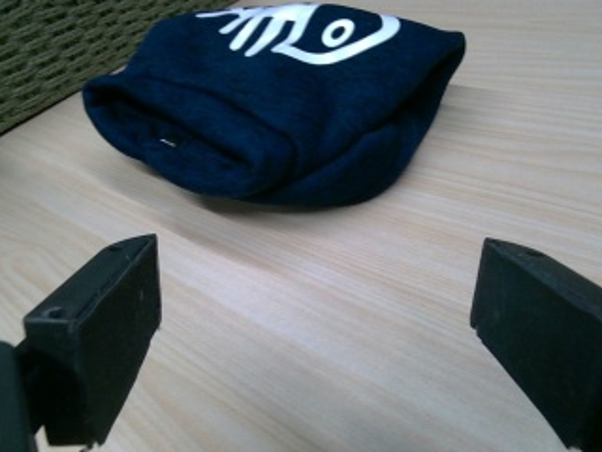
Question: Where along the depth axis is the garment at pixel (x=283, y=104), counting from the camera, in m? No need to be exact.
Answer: 0.21 metres

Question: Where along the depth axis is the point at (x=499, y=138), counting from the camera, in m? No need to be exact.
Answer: 0.23 metres

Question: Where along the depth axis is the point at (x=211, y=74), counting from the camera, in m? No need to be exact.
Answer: 0.25 metres

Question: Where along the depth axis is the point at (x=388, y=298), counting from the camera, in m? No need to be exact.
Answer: 0.17 metres

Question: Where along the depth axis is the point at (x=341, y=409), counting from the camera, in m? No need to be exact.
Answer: 0.14 metres

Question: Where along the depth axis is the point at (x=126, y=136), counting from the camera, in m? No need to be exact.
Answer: 0.23 metres

